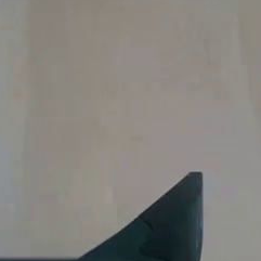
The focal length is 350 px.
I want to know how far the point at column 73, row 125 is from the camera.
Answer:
21.8 centimetres
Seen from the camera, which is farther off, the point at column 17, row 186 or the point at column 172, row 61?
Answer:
the point at column 172, row 61
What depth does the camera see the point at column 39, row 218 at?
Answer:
19.8 centimetres
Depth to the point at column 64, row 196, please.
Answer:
20.3 centimetres
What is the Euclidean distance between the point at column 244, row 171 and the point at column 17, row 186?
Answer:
13.0 centimetres
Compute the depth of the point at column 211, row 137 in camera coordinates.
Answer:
22.0 centimetres
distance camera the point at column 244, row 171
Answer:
21.3 centimetres
